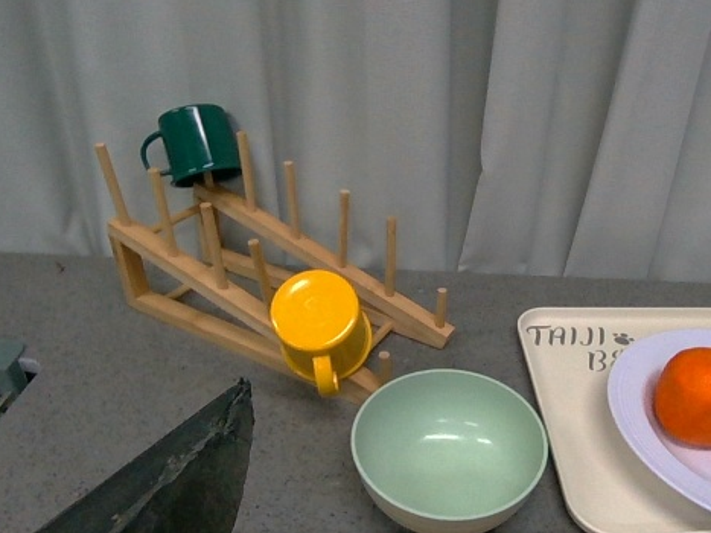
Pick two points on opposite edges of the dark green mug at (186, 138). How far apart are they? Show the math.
Physical size ≈ 7.3 cm
Endpoints: (180, 106), (194, 179)
Apparent size = √((194 - 180)² + (179 - 106)²) = 74 px
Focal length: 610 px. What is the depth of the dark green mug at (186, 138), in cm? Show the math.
Depth = focal length × physical size / apparent size = 610 × 7.3 / 74 = 60.2 cm
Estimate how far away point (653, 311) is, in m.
0.66
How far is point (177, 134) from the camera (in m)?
0.60
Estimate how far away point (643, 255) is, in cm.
71.0
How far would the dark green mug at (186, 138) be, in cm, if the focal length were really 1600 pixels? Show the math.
Depth = focal length × physical size / apparent size = 1600 × 7.3 / 74 = 157.8 cm
